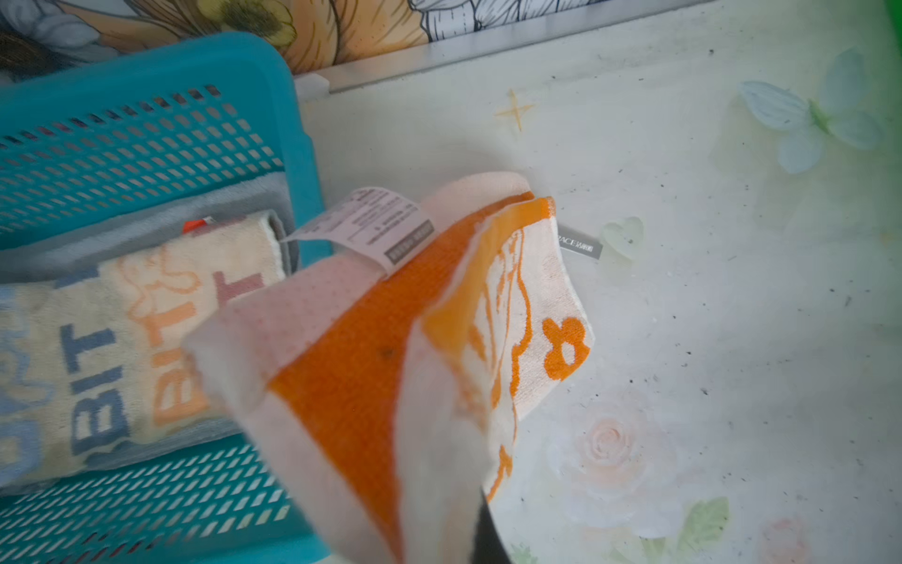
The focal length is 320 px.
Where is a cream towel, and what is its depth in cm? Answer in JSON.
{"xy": [101, 396], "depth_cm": 23.1}
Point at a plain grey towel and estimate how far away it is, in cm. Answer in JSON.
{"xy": [67, 253], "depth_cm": 25.4}
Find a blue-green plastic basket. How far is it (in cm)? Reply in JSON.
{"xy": [129, 134], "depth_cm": 20.6}
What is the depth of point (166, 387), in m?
0.231
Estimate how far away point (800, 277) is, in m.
0.257
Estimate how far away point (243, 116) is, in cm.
21.1
